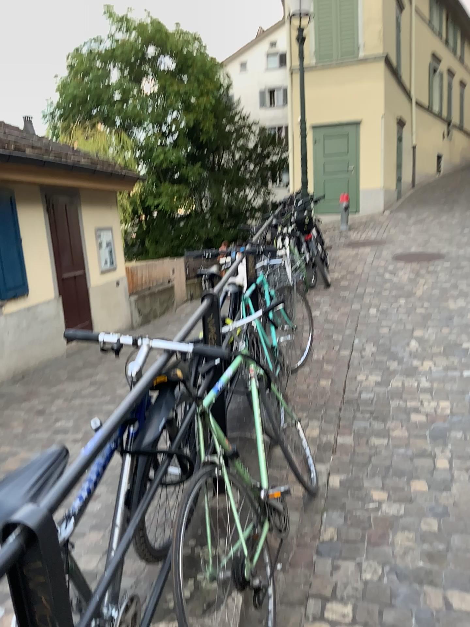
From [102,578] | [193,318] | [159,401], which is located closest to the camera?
[102,578]

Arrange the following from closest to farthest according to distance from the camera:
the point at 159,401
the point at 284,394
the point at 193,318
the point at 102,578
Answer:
the point at 102,578 < the point at 159,401 < the point at 193,318 < the point at 284,394

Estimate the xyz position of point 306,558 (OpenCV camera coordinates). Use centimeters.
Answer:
(28, 100, 211)

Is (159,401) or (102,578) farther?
(159,401)

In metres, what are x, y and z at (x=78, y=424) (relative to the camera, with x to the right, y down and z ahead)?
(-1.33, 0.95, 4.40)

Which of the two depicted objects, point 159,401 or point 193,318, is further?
point 193,318

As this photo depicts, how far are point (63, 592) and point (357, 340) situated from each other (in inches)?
151

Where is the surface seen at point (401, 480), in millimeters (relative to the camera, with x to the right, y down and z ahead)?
(810, 823, 2547)

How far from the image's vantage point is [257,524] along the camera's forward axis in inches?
83.0

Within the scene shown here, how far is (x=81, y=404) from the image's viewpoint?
16.2 ft

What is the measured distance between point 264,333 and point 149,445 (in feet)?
5.74

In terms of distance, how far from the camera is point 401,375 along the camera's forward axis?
12.3 ft

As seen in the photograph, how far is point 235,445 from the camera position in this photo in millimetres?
2842

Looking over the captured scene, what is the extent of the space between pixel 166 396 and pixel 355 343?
2.93 metres

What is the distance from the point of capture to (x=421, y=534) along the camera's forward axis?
2184 millimetres

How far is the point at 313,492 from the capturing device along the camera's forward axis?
8.14 feet

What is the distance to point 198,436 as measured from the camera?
6.94 ft

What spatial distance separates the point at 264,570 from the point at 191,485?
2.09ft

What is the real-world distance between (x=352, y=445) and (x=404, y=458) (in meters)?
0.29

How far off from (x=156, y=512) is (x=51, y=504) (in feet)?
4.23

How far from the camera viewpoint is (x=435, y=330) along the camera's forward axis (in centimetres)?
453

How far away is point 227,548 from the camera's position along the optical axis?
2.08 m
